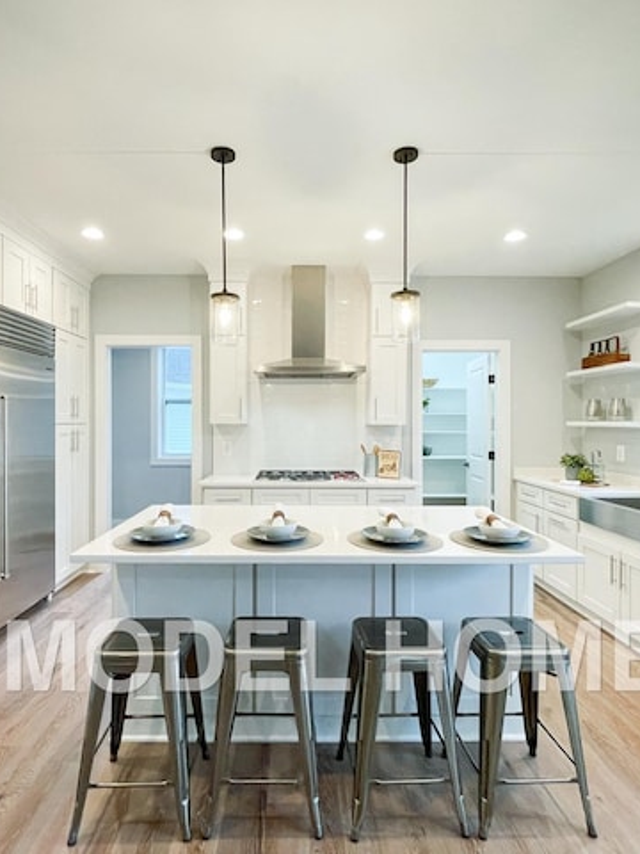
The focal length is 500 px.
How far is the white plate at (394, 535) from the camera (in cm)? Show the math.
Opposite edges: (362, 535), (427, 538)
True size ≈ 24.7 cm
Size in the image = sqrt((427 - 362)^2 + (538 - 535)^2) = 65 px
Depth = focal length * true size / size in the image = 500 * 24.7 / 65 = 190.0 cm
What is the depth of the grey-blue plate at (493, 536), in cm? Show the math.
Opposite edges: (464, 534), (531, 538)
True size ≈ 25.5 cm
Size in the image = sqrt((531 - 464)^2 + (538 - 534)^2) = 67 px
Depth = focal length * true size / size in the image = 500 * 25.5 / 67 = 190.3 cm
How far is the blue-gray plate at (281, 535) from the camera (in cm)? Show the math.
Opposite edges: (247, 536), (308, 535)
True size ≈ 23.8 cm
Size in the image = sqrt((308 - 247)^2 + (536 - 535)^2) = 61 px
Depth = focal length * true size / size in the image = 500 * 23.8 / 61 = 195.1 cm
